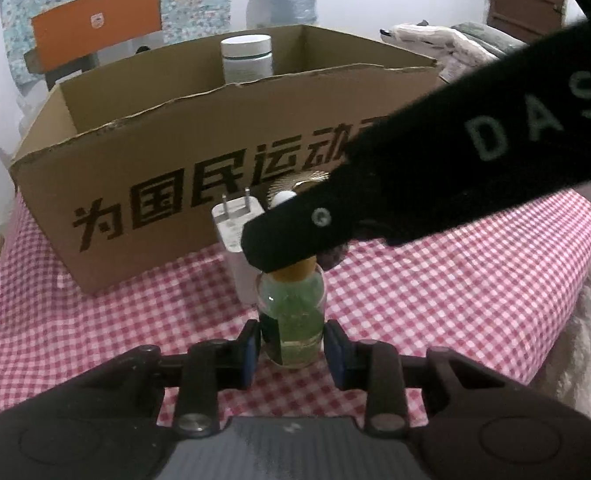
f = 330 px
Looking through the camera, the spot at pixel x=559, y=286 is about 19.9 centimetres away.
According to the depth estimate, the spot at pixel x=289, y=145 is 21.3 centimetres from the camera.
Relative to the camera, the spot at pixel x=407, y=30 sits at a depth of 70.7 centimetres.
